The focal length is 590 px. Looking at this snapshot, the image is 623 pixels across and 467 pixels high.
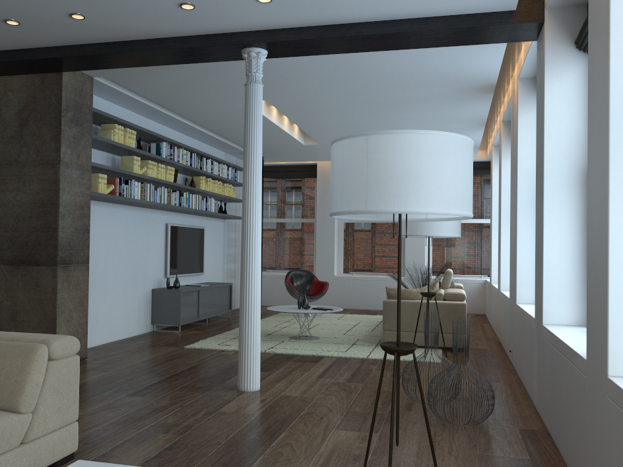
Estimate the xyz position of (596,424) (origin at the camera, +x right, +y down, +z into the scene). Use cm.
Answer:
(129, 86, 264)

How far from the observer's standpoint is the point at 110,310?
7.30m

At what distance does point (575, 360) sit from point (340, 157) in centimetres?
167

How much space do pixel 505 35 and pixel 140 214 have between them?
5.30m

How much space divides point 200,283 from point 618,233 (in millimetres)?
7895

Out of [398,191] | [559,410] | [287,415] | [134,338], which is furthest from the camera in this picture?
[134,338]

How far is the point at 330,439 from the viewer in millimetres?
3673

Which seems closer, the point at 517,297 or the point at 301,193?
the point at 517,297

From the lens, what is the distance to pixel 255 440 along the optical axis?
362cm

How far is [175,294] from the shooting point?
8.22 metres

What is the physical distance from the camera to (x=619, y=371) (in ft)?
8.09

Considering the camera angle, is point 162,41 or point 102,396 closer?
point 102,396

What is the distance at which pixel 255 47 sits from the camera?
4948mm

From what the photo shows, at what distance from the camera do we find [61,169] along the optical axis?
18.8ft

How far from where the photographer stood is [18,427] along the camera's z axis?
9.17ft

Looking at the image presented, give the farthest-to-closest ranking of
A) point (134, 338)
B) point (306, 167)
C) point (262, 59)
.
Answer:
point (306, 167) > point (134, 338) > point (262, 59)

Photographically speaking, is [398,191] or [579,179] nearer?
[398,191]

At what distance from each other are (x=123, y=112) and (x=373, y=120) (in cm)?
333

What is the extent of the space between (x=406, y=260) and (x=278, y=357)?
5.73 metres

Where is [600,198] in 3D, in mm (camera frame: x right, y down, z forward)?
(1290, -157, 2617)

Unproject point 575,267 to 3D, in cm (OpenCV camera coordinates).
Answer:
(190, 24, 422)

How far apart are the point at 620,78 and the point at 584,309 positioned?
85.5 inches

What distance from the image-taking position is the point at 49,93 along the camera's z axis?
19.0ft
